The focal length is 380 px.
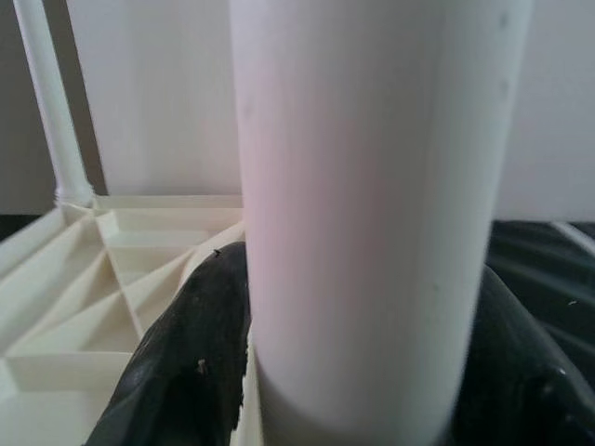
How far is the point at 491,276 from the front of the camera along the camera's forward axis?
0.07 m

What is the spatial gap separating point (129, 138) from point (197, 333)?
551mm

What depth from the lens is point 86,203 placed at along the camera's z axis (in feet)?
1.81

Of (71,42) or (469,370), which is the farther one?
(71,42)

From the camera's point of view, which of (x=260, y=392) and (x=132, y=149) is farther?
(x=132, y=149)

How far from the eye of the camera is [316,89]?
5.4 centimetres

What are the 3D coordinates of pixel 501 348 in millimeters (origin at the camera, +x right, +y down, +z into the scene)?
(34, 22, 62)

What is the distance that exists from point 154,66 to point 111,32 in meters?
0.07

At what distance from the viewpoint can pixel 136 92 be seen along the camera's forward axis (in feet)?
1.73

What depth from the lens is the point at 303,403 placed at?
60 millimetres

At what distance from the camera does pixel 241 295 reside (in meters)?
0.07

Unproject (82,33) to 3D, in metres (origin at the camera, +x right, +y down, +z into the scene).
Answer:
(-0.288, -0.246, 0.504)

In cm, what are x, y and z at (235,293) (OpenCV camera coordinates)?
(-1.1, 1.4, 7.1)

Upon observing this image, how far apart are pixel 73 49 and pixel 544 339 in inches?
24.25

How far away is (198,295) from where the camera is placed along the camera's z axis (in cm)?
6.9

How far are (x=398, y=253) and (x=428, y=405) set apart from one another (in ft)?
0.08

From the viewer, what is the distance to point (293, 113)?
0.186ft

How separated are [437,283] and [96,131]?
1.946 ft

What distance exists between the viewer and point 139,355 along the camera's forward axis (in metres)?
0.06

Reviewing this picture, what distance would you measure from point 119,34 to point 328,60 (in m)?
0.56

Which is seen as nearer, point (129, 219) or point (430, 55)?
point (430, 55)
